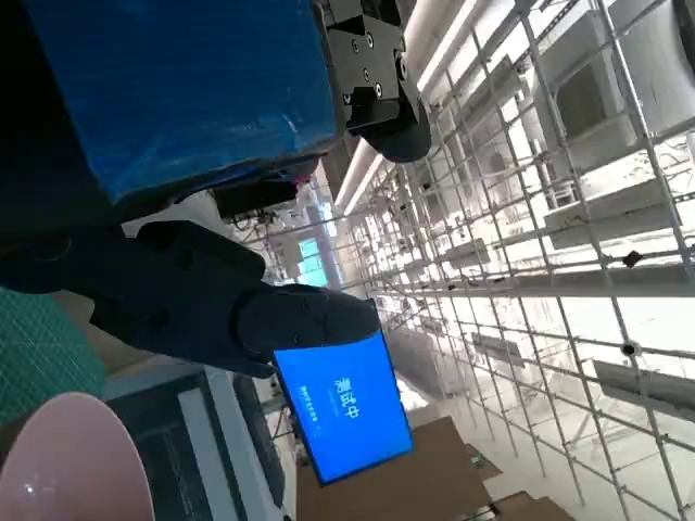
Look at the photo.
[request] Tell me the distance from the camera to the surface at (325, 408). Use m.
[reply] 1.33 meters
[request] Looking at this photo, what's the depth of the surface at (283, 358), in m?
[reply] 1.30 meters
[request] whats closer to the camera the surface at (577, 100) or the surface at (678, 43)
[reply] the surface at (678, 43)
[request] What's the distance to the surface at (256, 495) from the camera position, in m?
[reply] 1.09 meters
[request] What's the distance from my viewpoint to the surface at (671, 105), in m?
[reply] 2.32 meters
